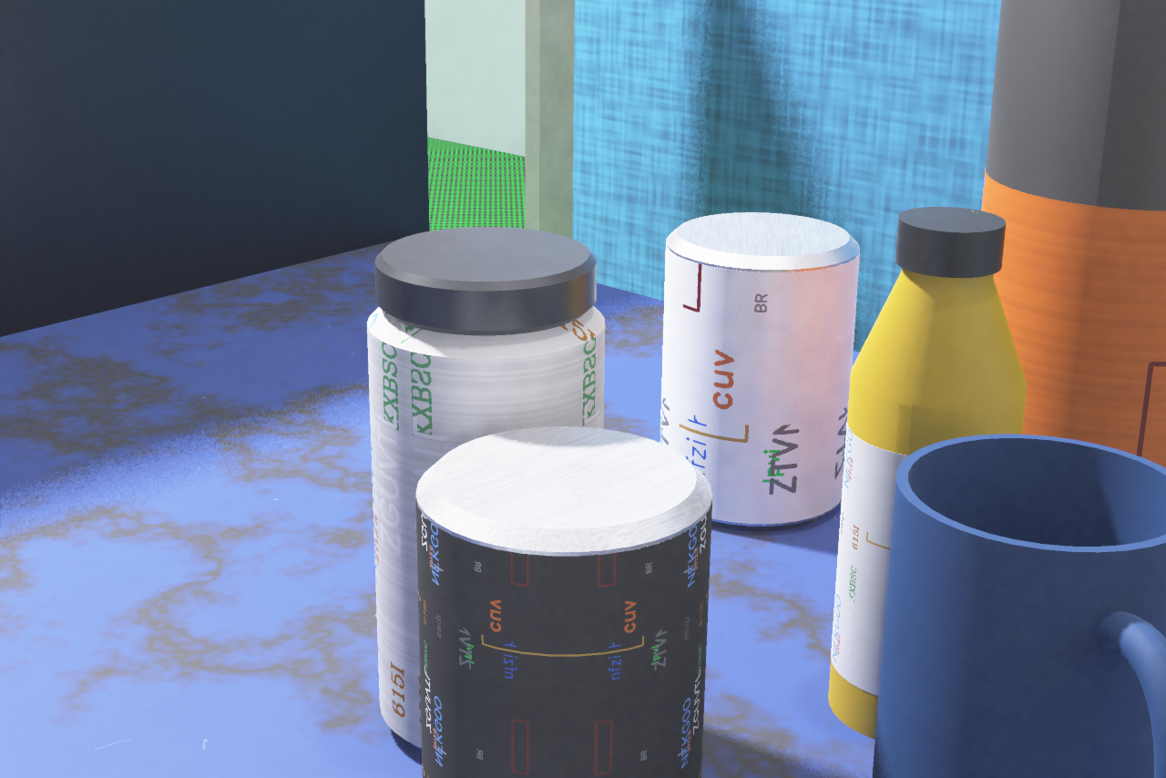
**Looking at this photo, what's the depth of the can at (760, 363)? No need to be exact.**
629 mm.

**Looking at this photo, what's the depth of the point at (306, 688)? No need to be exact.**
541 mm.

**Looking at this photo, what's the depth of the point at (458, 44)? No need to be exact.**
4915 mm.

**Looking at this photo, what's the depth of the point at (710, 764)? No need to be exact.**
501 mm.

**Looking at this photo, what's the depth of the point at (678, 43)? No need to be exact.**
1107 mm.

**Looking at this photo, what's the depth of the point at (703, 690)? No need to be exact.**
438 mm.

